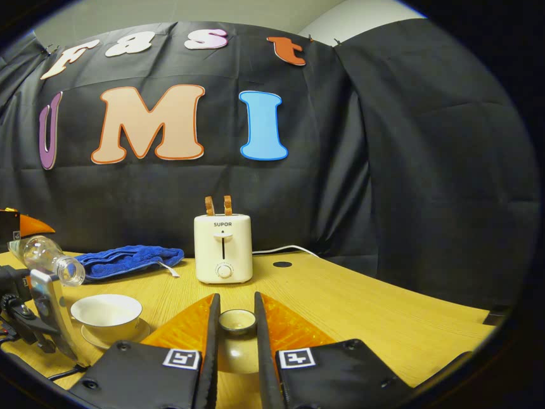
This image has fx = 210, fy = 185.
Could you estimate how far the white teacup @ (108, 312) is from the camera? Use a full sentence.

The distance between the camera and the white teacup @ (108, 312) comes out to 0.154 meters.

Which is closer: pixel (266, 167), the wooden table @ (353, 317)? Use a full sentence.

Comparing pixel (266, 167) with the wooden table @ (353, 317), the nearer to the camera is the wooden table @ (353, 317).

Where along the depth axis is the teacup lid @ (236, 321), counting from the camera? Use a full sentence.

Looking through the camera, the teacup lid @ (236, 321) is about 0.110 meters away.

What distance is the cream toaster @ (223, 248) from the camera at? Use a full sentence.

From the viewpoint of this photo, the cream toaster @ (223, 248) is 0.410 meters away.

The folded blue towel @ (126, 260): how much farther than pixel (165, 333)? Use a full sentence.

Along the depth axis, the folded blue towel @ (126, 260) lies beyond pixel (165, 333) by 0.343 meters.

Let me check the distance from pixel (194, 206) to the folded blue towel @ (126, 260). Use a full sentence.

The vector from pixel (194, 206) to the folded blue towel @ (126, 260) has a length of 0.287 meters.

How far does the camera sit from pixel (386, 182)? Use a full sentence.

The distance between the camera and pixel (386, 182) comes out to 0.647 meters.

